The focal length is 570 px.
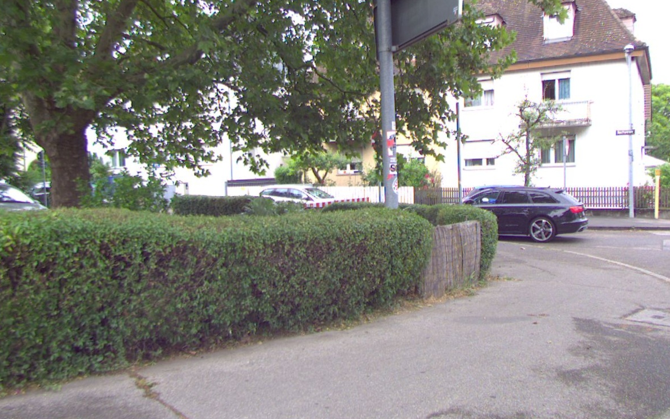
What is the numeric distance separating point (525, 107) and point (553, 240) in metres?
9.47

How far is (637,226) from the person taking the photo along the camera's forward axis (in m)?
18.8

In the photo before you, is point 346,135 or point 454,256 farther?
point 346,135

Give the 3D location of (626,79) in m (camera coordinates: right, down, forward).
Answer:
(12.70, -5.45, 24.32)

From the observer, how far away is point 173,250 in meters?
4.19

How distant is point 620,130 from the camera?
20730mm

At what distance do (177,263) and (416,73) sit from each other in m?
7.41

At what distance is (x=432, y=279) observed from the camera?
6.82 metres

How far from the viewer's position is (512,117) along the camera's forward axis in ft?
88.2

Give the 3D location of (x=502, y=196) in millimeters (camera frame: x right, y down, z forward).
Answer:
(4688, -371, 15796)

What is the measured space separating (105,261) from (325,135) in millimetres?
7847

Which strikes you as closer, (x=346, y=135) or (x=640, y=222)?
(x=346, y=135)

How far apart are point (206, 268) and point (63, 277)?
1.00 metres

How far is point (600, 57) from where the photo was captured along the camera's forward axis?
24.7 metres

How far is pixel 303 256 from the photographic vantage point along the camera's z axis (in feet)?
16.2

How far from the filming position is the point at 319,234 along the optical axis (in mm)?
5000

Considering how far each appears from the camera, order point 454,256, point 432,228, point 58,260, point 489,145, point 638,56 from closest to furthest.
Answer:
point 58,260
point 432,228
point 454,256
point 638,56
point 489,145

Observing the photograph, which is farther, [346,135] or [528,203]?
[528,203]

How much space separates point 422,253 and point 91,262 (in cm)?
349

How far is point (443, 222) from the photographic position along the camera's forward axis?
8145 mm

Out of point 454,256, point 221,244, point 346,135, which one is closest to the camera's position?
point 221,244

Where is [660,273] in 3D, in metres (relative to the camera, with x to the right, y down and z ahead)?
(5.28, 0.99, 9.16)

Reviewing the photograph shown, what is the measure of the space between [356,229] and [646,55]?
81.4ft
